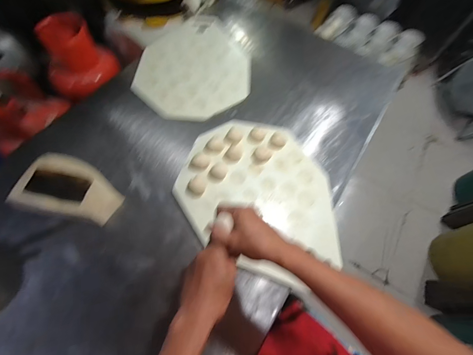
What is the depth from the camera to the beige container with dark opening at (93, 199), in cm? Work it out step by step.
Opposite edges: (20, 177), (123, 201)
Real span across the line of sight ~ 28.4 cm
Span in pixels = sqrt((123 - 20)**2 + (201 - 177)**2) = 106 px
Focal length ~ 240 px
Depth = focal length * real span / span in pixels = 240 * 28.4 / 106 = 64.3 cm
